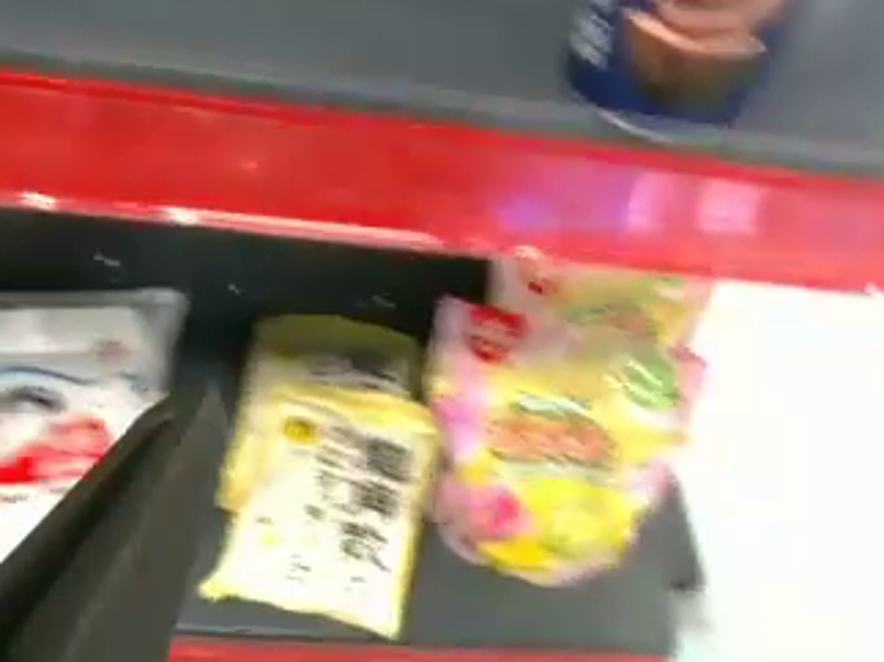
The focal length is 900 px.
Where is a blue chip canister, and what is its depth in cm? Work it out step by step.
Location: (677, 25)
Edge pixels: (570, 38), (778, 38)
Apparent size = 778 - 570 = 208 px
True size: about 6.5 cm
Depth = focal length * true size / apparent size = 900 * 6.5 / 208 = 28.1 cm
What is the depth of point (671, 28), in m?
0.267
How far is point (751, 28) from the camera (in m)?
0.270
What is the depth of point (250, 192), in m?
0.284
